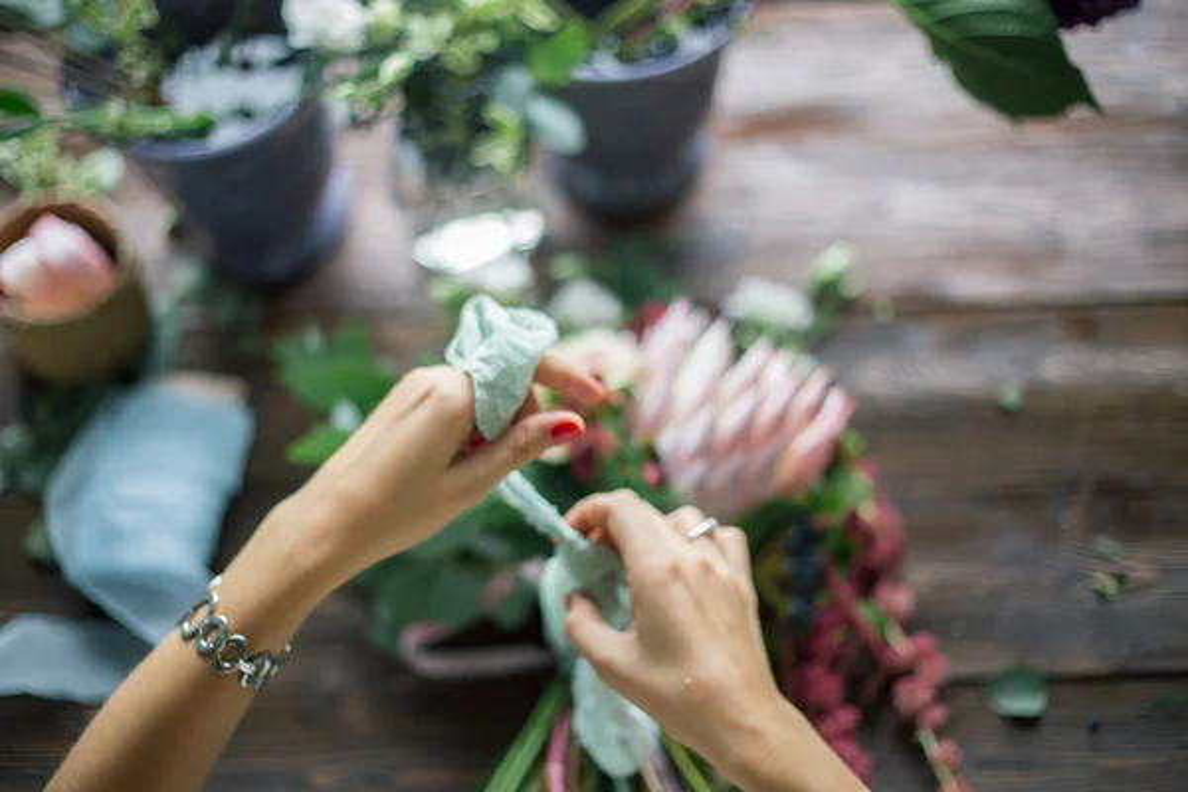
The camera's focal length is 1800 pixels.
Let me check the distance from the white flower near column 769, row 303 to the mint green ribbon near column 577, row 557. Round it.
Around 36 cm.
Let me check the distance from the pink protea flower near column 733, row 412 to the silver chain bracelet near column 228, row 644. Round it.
Around 34 cm.
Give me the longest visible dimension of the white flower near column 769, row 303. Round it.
It measures roughly 6 cm.
